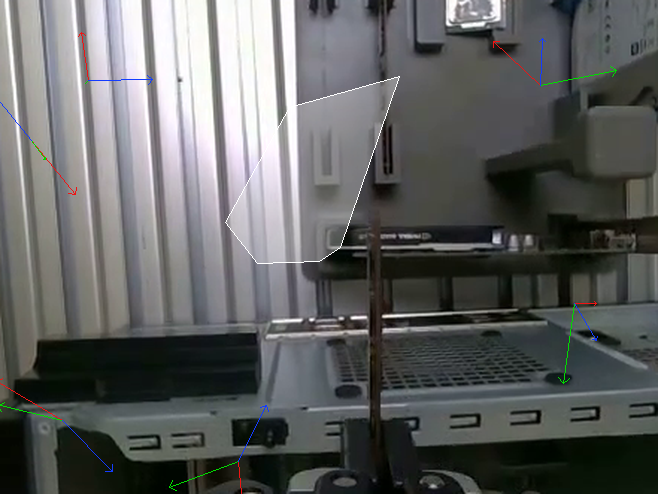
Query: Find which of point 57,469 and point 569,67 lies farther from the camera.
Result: Point 569,67
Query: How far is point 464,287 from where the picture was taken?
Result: 37.7cm
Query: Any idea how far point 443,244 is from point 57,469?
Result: 19.5cm
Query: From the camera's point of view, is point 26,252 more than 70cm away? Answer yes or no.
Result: No
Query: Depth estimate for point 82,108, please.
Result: 36.0cm
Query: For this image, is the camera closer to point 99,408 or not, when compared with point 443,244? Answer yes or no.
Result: Yes
